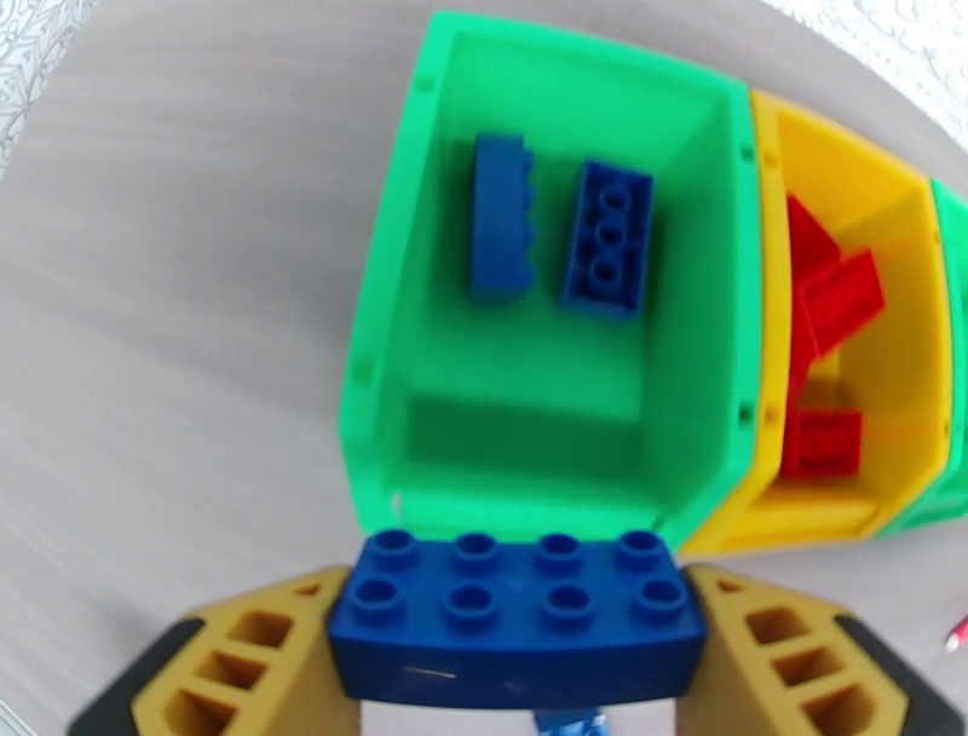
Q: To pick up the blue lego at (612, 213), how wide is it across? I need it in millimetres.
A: 31 millimetres
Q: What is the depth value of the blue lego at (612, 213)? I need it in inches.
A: 7.7 inches
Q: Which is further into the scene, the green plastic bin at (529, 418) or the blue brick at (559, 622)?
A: The green plastic bin
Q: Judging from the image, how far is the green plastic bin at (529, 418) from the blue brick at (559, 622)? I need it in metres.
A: 0.146 metres
